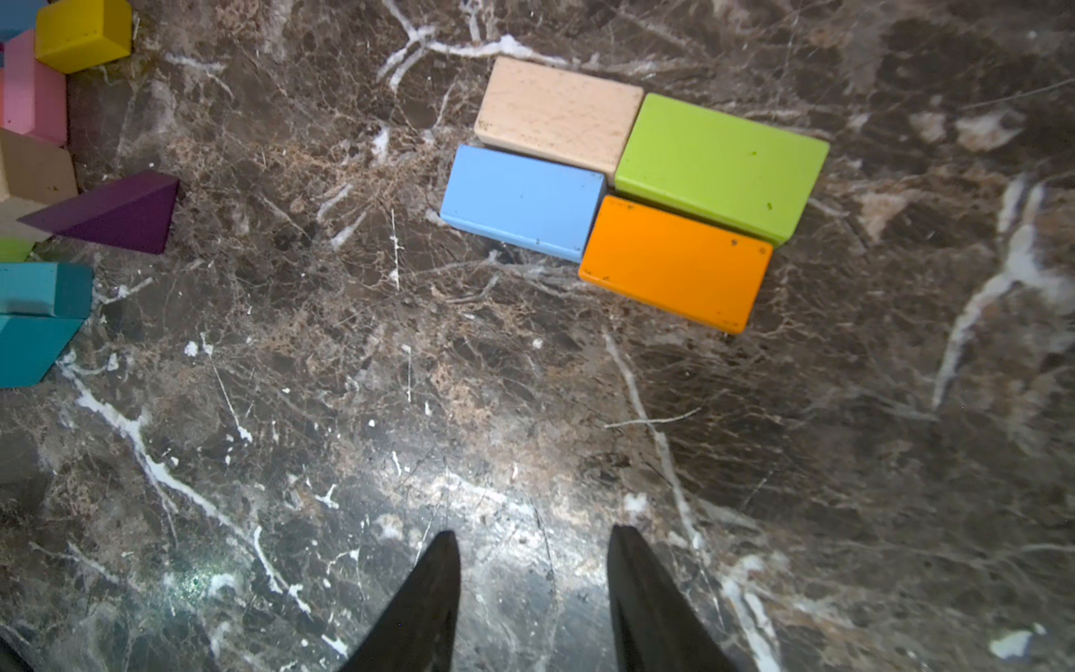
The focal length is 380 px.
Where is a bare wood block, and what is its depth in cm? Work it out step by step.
Location: (557, 115)
Opposite edges: (486, 91), (628, 136)
Size in the image = sqrt((628 - 486)^2 + (136 - 91)^2) = 149 px
Real size: about 5.8 cm
Distance from the camera = focal length * real size / size in the image = 380 * 5.8 / 149 = 14.8 cm
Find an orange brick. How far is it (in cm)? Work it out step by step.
Location: (688, 267)
Opposite edges: (592, 233), (758, 291)
Size in the image = sqrt((758 - 592)^2 + (291 - 233)^2) = 176 px
Real size: about 5.7 cm
Distance from the camera = focal length * real size / size in the image = 380 * 5.7 / 176 = 12.3 cm
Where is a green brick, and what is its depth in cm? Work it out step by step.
Location: (725, 169)
Opposite edges: (630, 136), (808, 196)
Size in the image = sqrt((808 - 630)^2 + (196 - 136)^2) = 188 px
Real size: about 6.0 cm
Distance from the camera = focal length * real size / size in the image = 380 * 6.0 / 188 = 12.1 cm
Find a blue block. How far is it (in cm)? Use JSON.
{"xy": [524, 201], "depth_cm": 14.2}
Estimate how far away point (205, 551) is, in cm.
19.8
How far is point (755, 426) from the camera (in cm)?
13.3
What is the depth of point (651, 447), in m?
0.142
